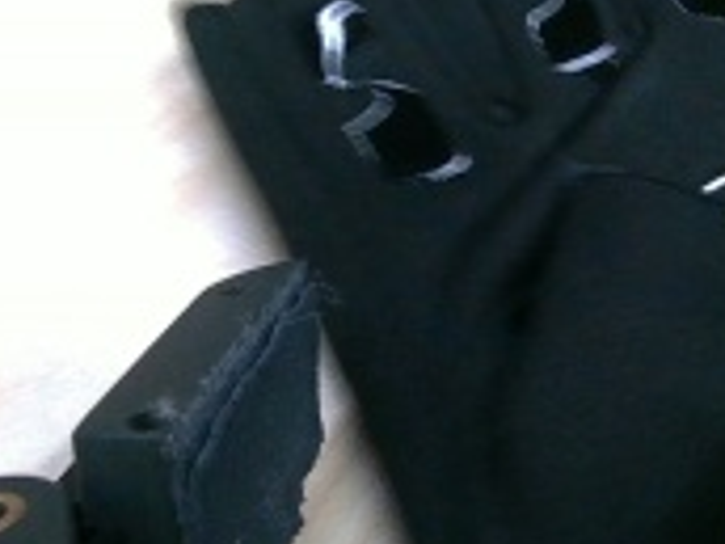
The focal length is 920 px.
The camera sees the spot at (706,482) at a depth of 4 in.
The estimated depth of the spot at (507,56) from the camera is 6 in.
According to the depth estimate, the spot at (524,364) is 4 in from the camera.
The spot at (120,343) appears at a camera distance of 5 in.
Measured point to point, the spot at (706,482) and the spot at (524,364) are 1 in apart.
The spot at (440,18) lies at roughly 6 in from the camera.
